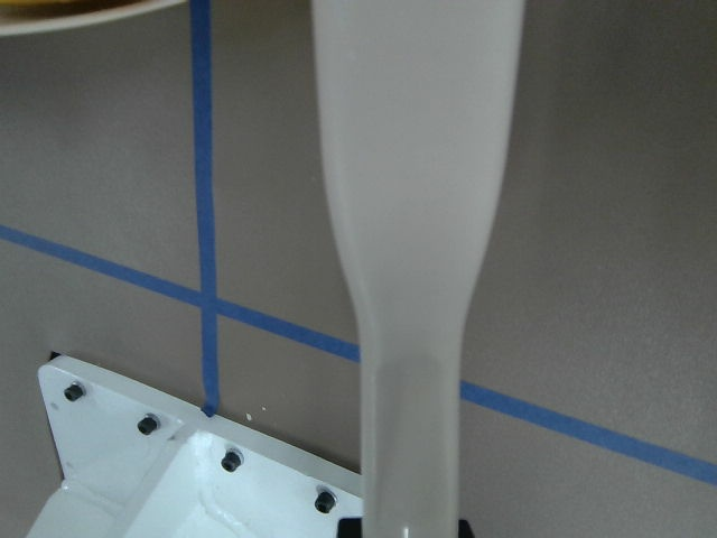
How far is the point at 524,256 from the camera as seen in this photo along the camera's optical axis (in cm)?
20.0

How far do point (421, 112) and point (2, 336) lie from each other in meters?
0.369

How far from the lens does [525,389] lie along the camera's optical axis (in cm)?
22.4

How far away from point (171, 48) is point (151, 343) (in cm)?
17.1

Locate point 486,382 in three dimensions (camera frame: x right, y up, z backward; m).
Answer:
(0.056, -0.051, -0.231)

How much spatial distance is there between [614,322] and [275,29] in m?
0.173

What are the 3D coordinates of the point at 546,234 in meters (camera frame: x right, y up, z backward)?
(0.070, 0.012, -0.194)

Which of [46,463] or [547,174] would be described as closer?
[547,174]

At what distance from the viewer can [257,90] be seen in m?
0.215

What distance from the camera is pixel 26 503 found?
0.478 metres

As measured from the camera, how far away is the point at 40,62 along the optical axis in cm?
25.4

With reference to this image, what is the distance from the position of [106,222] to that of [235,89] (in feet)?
0.389

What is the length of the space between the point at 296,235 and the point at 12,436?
0.361 meters

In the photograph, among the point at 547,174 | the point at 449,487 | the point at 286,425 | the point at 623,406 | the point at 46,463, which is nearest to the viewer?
the point at 449,487

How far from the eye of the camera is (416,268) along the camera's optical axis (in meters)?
0.154

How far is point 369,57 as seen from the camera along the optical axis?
0.490 feet

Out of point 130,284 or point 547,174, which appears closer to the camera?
point 547,174

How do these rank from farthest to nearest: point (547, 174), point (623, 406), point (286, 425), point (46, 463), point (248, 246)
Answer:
point (46, 463)
point (286, 425)
point (248, 246)
point (623, 406)
point (547, 174)

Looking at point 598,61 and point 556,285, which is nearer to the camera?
point 598,61

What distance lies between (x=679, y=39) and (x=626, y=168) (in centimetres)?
4.1

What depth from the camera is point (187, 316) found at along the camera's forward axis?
0.947 feet

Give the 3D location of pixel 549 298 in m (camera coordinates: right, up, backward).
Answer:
(0.074, -0.012, -0.203)

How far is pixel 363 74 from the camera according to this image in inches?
5.92
